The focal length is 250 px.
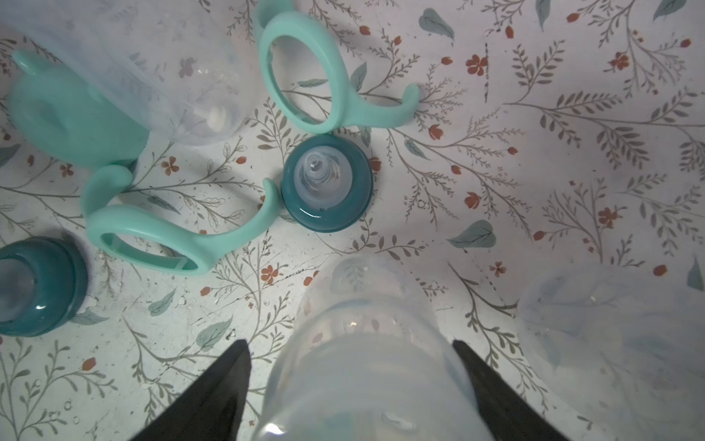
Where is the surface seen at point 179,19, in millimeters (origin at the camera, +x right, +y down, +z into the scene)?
(-84, -90, 121)

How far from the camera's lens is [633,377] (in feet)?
0.555

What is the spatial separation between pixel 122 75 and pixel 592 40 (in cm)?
31.9

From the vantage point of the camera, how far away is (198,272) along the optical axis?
0.171 metres

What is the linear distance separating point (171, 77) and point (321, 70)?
4.17 inches

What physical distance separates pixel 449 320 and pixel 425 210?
7.6cm

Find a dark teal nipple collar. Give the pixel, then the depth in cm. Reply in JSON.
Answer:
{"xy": [328, 183], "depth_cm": 16.4}

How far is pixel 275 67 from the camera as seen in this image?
0.201m

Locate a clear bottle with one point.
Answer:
[362, 297]

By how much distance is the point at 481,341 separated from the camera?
175mm

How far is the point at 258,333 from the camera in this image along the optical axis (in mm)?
183

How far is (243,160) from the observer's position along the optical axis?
0.195m

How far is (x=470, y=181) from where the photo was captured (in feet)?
0.611

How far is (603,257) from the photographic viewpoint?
177 millimetres

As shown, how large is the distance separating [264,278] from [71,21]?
0.152 m

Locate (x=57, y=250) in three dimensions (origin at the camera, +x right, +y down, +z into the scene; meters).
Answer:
(-0.217, 0.024, 0.183)

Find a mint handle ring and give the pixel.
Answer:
(324, 76)

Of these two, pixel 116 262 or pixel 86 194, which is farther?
pixel 116 262
